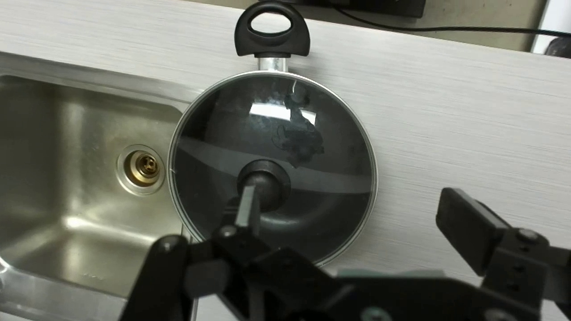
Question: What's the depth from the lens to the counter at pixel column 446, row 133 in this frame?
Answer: 43.9 cm

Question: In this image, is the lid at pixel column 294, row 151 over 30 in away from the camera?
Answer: No

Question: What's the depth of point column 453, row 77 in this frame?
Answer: 42.0 cm

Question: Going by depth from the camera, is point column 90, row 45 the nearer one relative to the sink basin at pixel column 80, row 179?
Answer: Yes

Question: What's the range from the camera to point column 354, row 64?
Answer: 43.3 cm

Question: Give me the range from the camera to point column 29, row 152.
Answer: 58.4 cm

